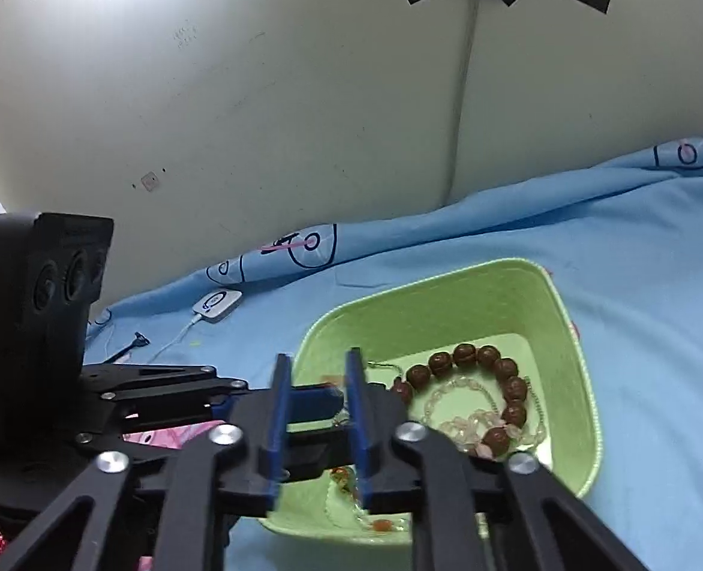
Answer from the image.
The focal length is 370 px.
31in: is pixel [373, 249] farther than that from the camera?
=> No.
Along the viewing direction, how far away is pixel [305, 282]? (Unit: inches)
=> Roughly 17in.
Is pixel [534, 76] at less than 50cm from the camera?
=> Yes.
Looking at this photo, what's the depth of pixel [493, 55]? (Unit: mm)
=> Roughly 274mm.
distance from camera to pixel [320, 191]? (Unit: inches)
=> Roughly 16in.
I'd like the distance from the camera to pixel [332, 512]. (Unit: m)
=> Roughly 0.19m.
